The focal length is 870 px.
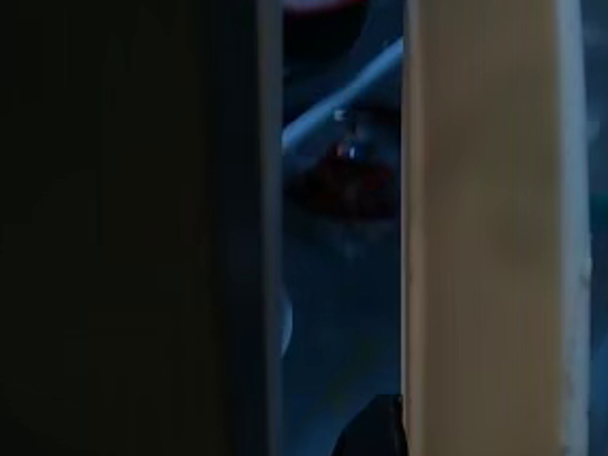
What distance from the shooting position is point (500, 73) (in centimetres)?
7.1

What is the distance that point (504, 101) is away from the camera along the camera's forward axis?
70mm

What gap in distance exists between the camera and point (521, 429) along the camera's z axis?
61mm

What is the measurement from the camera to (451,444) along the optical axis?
0.07 meters

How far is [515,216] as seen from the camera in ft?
0.21

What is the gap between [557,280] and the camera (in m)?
0.06
